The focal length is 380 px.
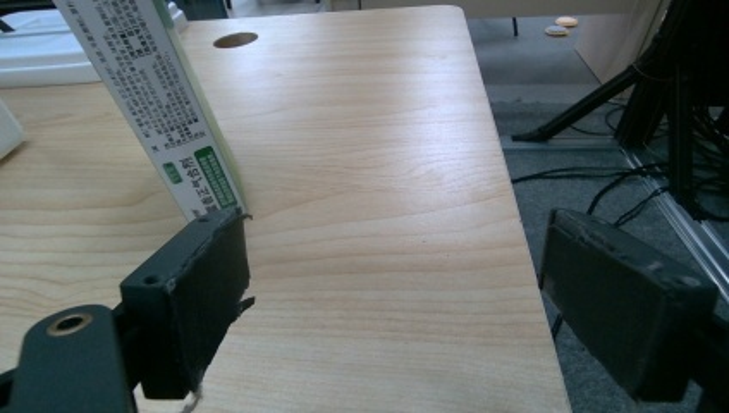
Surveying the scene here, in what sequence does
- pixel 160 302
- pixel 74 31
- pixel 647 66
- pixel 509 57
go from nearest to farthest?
pixel 160 302 → pixel 74 31 → pixel 647 66 → pixel 509 57

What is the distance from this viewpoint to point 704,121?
43.46 inches

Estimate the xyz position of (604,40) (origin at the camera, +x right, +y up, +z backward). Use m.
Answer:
(1.018, 0.700, -1.569)

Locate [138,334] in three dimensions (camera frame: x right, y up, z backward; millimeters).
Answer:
(-39, -22, -64)

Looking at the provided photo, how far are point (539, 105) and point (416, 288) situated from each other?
1.54 m

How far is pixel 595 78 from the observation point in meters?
1.61

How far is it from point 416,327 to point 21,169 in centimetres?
28.1

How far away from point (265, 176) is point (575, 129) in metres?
1.42

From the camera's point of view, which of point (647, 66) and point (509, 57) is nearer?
point (647, 66)

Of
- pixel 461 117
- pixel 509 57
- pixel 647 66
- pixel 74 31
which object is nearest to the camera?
pixel 74 31

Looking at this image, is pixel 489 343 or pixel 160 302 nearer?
pixel 160 302

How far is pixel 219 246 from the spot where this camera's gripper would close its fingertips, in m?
0.05

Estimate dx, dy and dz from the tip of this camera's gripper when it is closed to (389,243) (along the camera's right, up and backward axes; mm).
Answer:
(3, -11, -61)

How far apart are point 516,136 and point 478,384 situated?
4.397 ft

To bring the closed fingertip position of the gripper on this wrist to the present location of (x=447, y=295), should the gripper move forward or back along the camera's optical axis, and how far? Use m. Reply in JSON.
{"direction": "forward", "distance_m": 0.038}

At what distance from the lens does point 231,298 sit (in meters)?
0.09

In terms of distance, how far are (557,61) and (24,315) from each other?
206.2 centimetres

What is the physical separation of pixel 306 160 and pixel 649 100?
1.34 meters

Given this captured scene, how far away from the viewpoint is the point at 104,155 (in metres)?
0.25

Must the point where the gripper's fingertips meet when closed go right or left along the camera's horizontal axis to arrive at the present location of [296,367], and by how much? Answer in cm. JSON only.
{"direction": "left", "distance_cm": 3.3}

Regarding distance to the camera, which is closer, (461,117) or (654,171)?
(461,117)

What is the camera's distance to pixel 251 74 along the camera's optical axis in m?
0.33

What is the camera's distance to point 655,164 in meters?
1.15

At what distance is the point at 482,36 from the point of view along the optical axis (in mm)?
2072

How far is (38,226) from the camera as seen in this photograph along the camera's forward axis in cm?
20.4

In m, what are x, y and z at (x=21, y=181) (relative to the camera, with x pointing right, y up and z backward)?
(-0.219, 0.016, -0.238)

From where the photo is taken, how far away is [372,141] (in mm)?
237
